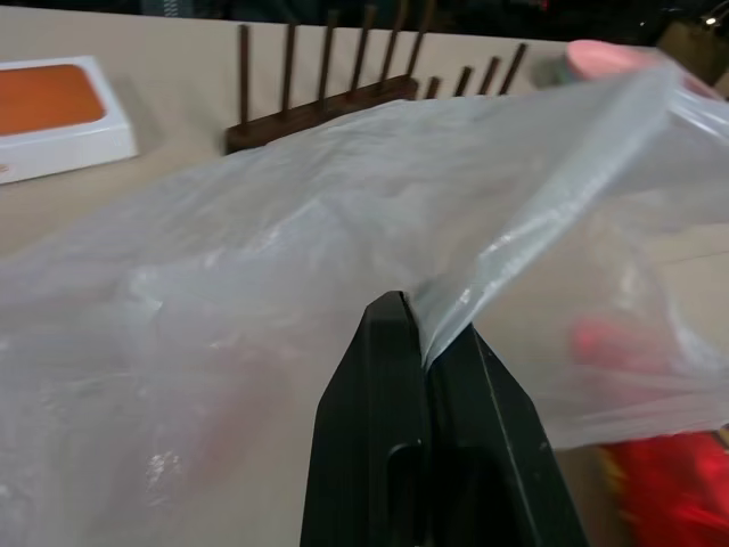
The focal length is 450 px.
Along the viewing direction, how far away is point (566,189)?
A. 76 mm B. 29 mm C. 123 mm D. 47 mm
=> A
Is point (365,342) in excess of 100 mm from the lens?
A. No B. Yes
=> A
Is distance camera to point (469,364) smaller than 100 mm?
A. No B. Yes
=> B
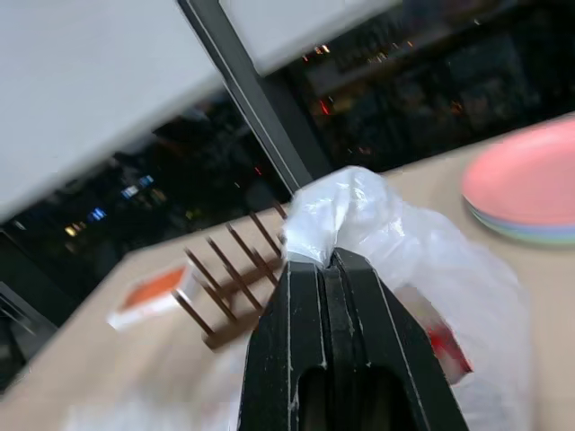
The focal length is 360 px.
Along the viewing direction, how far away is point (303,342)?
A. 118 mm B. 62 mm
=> B
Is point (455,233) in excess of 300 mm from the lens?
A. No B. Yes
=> A
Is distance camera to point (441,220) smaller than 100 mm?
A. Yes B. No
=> B
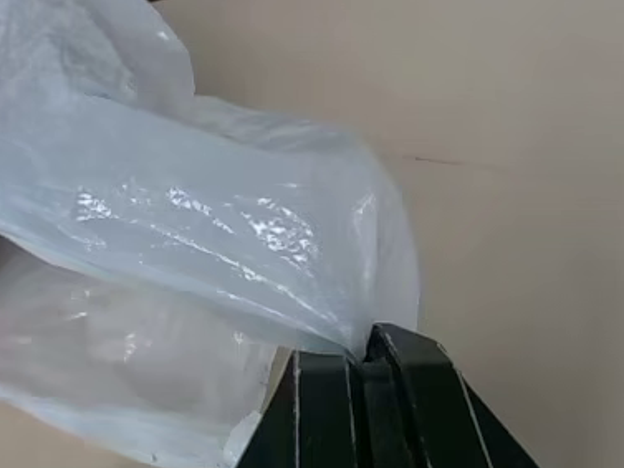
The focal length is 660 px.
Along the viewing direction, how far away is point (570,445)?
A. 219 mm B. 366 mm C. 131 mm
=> C
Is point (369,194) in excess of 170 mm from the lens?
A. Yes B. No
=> B
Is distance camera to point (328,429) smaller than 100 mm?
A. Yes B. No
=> A
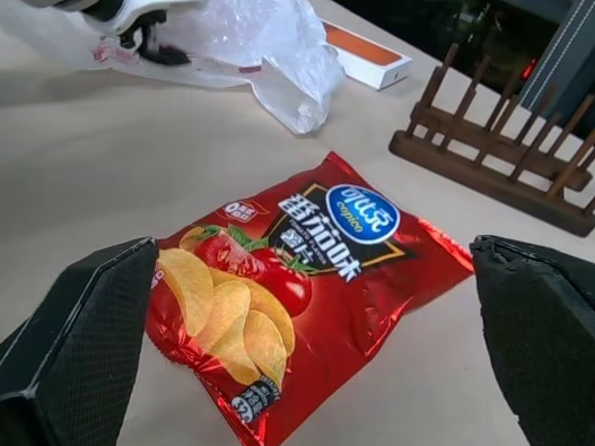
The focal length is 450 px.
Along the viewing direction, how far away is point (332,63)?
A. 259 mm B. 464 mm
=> B
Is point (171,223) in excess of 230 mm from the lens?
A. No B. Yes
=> B
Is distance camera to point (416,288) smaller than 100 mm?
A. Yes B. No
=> B
